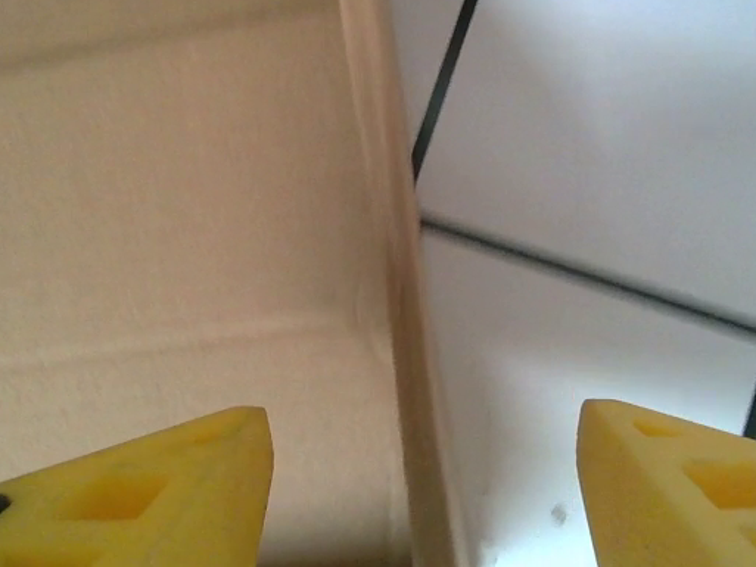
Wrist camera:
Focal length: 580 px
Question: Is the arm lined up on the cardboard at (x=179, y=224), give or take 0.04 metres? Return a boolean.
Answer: false

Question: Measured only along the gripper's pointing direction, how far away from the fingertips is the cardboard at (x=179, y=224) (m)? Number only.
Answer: 0.077

